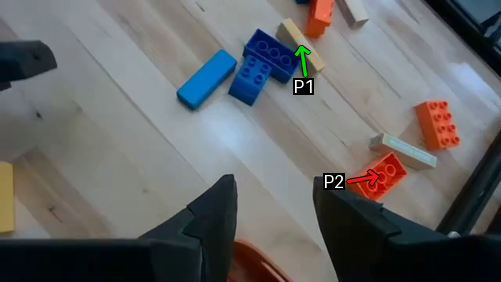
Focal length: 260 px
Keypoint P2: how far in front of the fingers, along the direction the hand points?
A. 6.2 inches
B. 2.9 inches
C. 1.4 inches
A
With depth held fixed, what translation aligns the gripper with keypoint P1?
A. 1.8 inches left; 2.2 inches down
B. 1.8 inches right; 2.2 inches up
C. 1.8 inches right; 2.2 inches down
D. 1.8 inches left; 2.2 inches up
B
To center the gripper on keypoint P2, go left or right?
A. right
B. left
A
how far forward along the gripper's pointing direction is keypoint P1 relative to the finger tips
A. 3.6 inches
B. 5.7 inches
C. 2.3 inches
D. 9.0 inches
D
